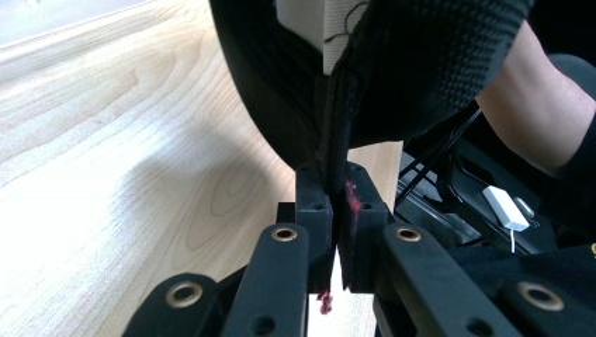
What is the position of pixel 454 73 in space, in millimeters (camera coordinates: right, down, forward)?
(39, -24, 76)

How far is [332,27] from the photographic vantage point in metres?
0.080

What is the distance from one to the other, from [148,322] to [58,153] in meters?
0.191

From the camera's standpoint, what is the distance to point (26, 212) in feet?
0.539

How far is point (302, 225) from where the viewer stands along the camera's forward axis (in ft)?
0.262

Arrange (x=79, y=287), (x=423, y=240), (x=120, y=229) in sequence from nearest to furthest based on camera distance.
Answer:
(x=423, y=240) < (x=79, y=287) < (x=120, y=229)

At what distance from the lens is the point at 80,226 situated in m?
0.172

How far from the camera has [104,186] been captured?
0.191 m

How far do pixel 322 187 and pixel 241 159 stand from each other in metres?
0.173

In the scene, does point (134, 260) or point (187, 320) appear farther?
point (134, 260)

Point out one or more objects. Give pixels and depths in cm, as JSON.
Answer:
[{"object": "cap", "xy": [336, 150], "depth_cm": 8.7}]

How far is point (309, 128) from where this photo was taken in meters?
0.127

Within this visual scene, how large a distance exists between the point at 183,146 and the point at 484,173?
3.492 ft

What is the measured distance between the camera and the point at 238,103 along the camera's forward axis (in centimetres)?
29.5

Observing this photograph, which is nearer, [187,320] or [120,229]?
[187,320]

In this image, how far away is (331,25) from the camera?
0.264 ft

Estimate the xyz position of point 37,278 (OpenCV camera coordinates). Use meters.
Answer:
(-0.130, 0.055, 0.151)

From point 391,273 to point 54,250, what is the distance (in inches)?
6.99
